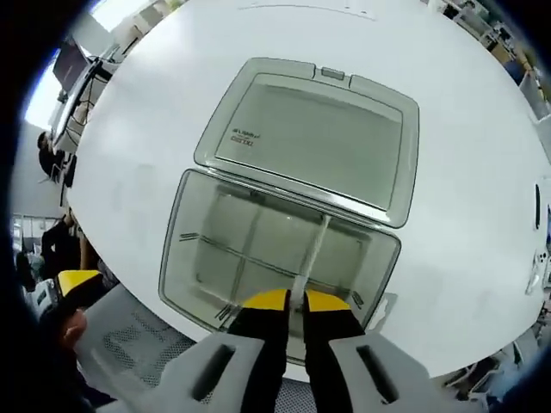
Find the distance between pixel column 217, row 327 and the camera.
11.0 cm
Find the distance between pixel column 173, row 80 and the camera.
18.3 cm
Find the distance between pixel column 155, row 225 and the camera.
16.7 cm
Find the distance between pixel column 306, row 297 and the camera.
9.8 cm
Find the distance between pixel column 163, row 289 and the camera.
11.5 cm
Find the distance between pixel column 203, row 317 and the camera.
11.6 cm
